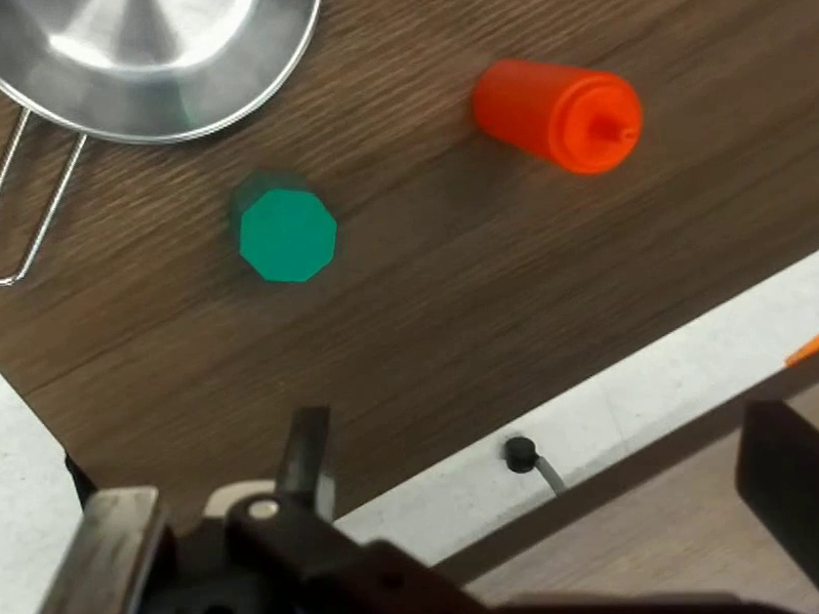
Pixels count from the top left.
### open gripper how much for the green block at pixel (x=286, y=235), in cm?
5 cm.

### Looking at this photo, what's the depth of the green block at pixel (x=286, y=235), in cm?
29 cm.

